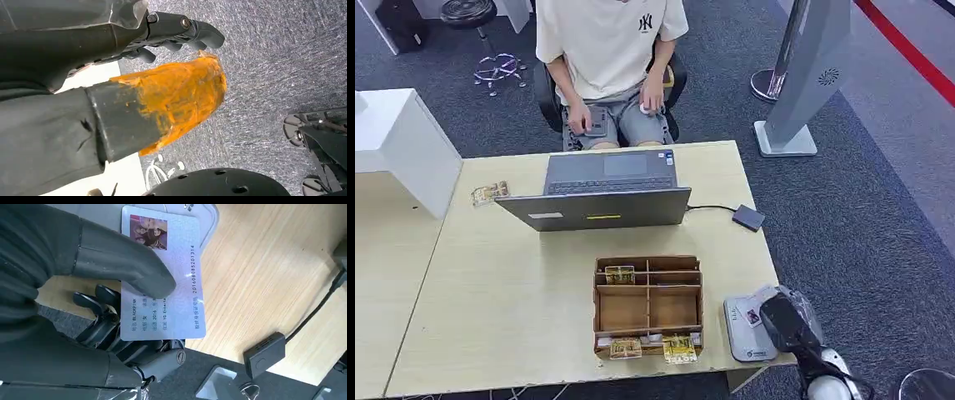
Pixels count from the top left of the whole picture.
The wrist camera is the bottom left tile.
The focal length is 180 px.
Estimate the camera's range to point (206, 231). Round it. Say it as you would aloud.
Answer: seventeen centimetres
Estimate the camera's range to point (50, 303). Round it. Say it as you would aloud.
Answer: fourteen centimetres
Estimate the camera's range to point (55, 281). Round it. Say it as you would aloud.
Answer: fourteen centimetres
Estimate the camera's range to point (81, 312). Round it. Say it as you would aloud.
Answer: sixteen centimetres
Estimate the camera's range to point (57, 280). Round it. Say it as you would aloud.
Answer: fourteen centimetres
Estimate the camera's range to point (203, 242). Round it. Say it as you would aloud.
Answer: seventeen centimetres
